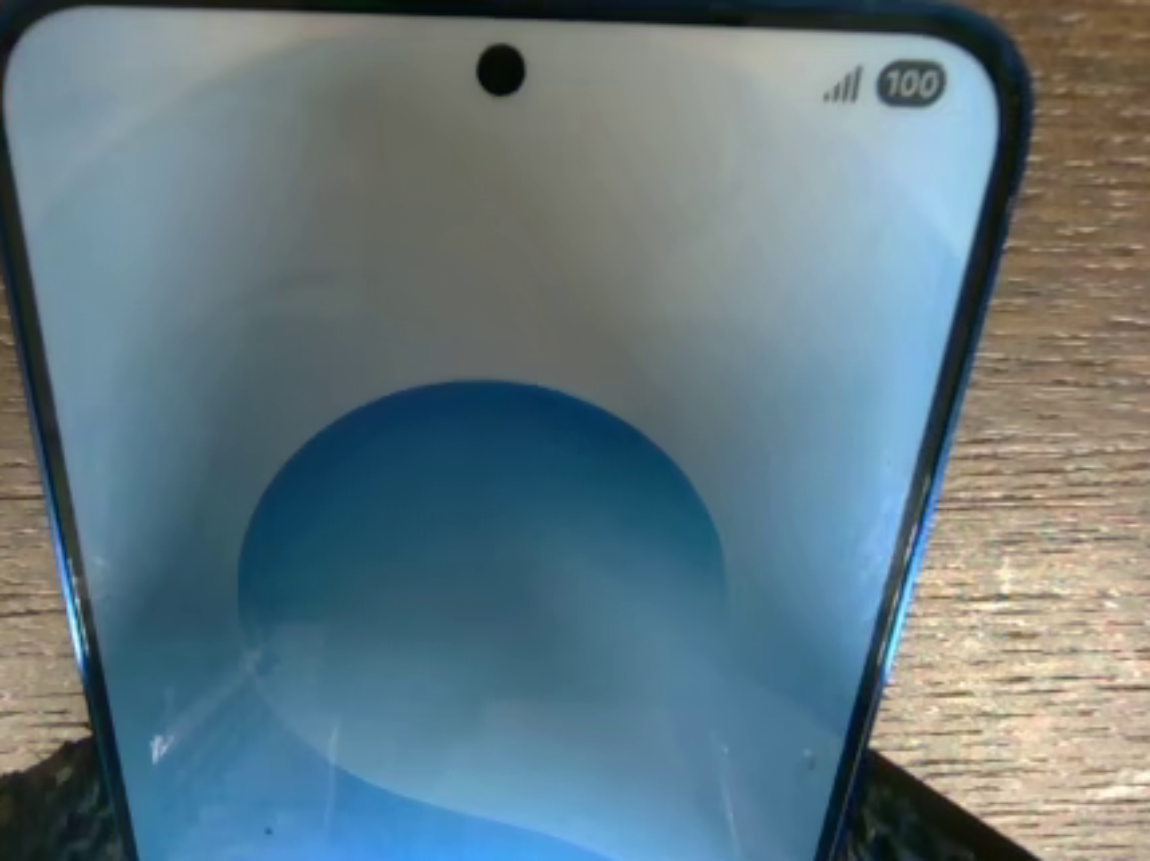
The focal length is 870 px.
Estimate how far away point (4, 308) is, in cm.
7.6
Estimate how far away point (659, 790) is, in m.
0.08
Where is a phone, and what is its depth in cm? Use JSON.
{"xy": [498, 279], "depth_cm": 6.2}
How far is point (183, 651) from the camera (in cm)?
7.4
